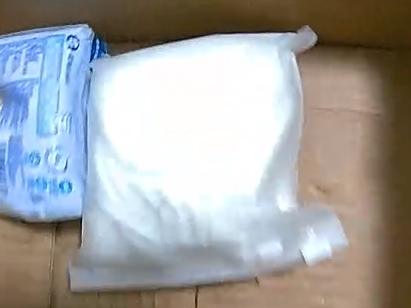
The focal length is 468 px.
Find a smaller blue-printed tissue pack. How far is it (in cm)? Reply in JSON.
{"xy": [32, 123], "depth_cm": 20.7}
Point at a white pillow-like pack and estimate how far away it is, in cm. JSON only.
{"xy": [197, 158], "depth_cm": 18.2}
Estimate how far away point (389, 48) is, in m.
0.22
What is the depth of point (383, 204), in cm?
22.1
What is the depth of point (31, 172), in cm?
21.1
